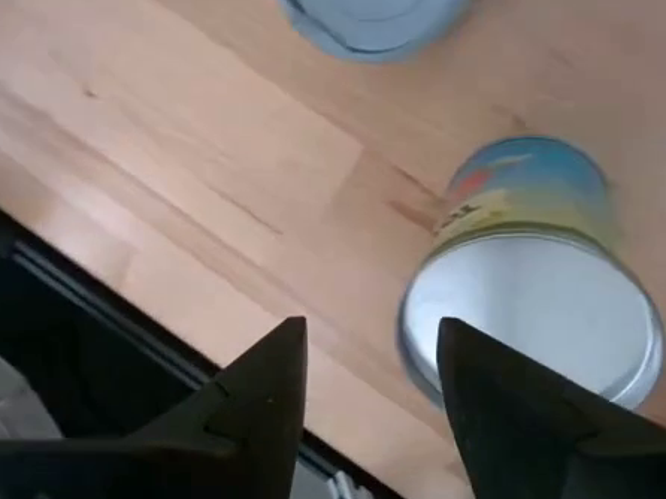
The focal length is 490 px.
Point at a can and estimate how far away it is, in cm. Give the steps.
Position in the image: (521, 274)
Opposite edges: (419, 269), (631, 274)
Size in pixels = sqrt((631 - 419)^2 + (274 - 269)^2) = 212 px
Physical size: about 4.9 cm
Depth = focal length * physical size / size in pixels = 490 * 4.9 / 212 = 11.3 cm
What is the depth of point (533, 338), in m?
0.124
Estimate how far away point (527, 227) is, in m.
0.117
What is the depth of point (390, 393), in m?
0.284
